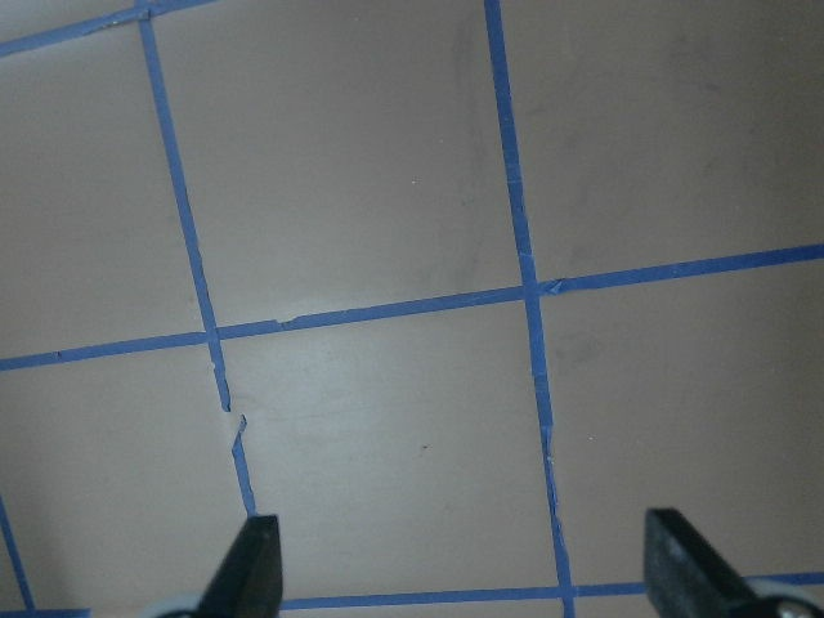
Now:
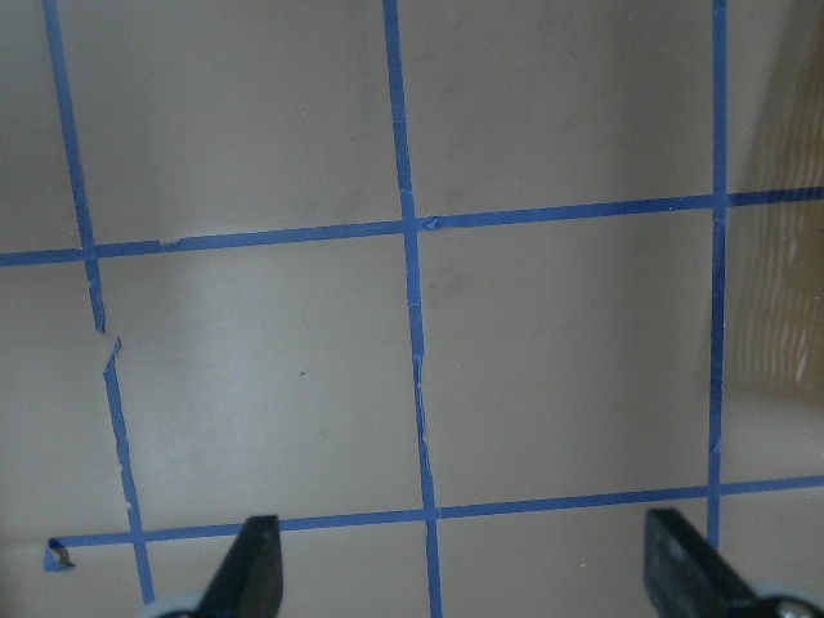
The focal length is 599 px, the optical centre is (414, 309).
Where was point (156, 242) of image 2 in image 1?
[274, 322]
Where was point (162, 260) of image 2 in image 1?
[280, 339]
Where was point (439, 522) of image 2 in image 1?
[577, 600]
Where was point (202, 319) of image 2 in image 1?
[322, 395]
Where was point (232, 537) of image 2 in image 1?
[362, 608]
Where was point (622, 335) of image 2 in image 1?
[784, 399]
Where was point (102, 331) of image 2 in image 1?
[228, 410]
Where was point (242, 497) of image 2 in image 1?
[370, 570]
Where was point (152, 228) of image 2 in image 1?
[269, 308]
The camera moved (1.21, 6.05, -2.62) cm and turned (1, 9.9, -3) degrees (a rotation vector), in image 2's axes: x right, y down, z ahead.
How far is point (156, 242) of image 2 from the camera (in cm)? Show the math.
Same point in image 1: (274, 322)
Lens distortion: small
Without the rotation = (274, 322) rotated by (-1, -9.9, 3) degrees = (158, 323)
Shift in y = 323 - 242 = 81 px
Pixels from centre = 323 - 309 = 14 px
Depth = (focal length * move down - pixels from centre * move ahead) / shift = (599 * 6.05 - 14 * (-2.62)) / 81 = (3623.95 - (-36.68)) / 81 = 3660.63 / 81 = 45.2 cm
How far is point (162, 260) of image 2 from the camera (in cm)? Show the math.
Same point in image 1: (280, 339)
Lens distortion: small
Without the rotation = (280, 339) rotated by (-1, -9.9, 3) degrees = (164, 341)
Shift in y = 341 - 260 = 81 px
Pixels from centre = 341 - 309 = 32 px
Depth = (focal length * move down - pixels from centre * move ahead) / shift = (599 * 6.05 - 32 * (-2.62)) / 81 = (3623.95 - (-83.84)) / 81 = 3707.79 / 81 = 45.8 cm
